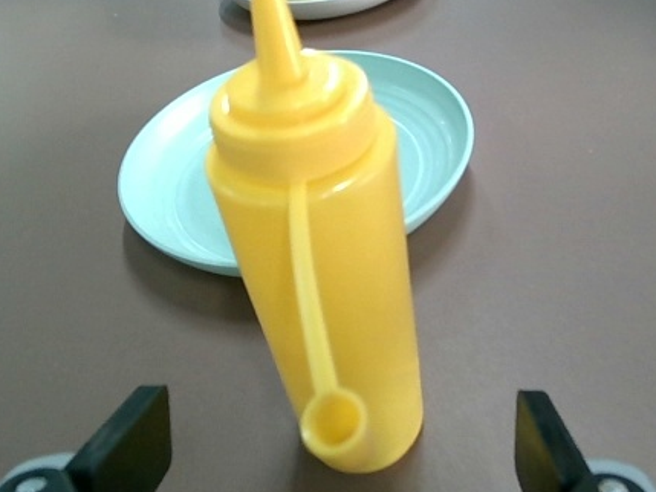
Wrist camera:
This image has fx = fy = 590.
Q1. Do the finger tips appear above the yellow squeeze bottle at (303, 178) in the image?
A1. No.

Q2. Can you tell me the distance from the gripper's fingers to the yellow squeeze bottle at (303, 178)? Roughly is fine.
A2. 0.07 m.

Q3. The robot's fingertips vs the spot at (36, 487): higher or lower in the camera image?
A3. Higher.

